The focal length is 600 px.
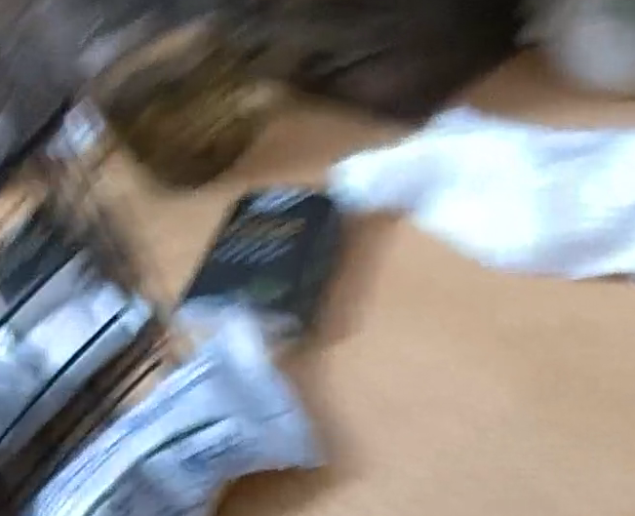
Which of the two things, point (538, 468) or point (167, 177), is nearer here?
point (538, 468)

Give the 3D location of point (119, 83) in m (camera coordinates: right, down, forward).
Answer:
(-0.096, -0.084, 0.267)

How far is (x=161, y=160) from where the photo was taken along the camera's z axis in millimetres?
293

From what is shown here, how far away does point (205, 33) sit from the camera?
10.85 inches

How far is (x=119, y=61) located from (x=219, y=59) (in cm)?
4.9

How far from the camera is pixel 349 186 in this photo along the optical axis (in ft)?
0.799

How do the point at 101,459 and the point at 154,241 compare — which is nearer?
the point at 101,459

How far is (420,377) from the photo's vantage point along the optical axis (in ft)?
0.613

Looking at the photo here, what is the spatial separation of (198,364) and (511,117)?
18.5 cm

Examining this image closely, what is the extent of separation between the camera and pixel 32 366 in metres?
0.217

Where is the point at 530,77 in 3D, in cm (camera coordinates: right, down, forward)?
(10.6, -10.0, 29.7)

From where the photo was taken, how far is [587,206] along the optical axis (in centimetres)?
18.2

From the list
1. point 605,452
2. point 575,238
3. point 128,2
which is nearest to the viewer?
point 605,452

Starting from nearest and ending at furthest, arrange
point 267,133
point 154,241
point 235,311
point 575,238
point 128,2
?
point 575,238
point 235,311
point 128,2
point 154,241
point 267,133

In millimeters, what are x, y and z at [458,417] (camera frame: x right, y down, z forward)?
(42, 48, 173)

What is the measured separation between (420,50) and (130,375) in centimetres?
19.1

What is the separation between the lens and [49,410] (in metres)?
0.206

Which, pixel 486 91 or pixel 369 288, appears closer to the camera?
pixel 369 288

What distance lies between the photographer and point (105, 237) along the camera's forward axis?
0.299 metres

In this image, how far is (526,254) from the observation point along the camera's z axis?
19.8cm

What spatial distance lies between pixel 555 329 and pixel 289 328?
8.9cm

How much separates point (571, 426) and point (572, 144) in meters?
0.115

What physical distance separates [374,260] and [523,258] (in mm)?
57
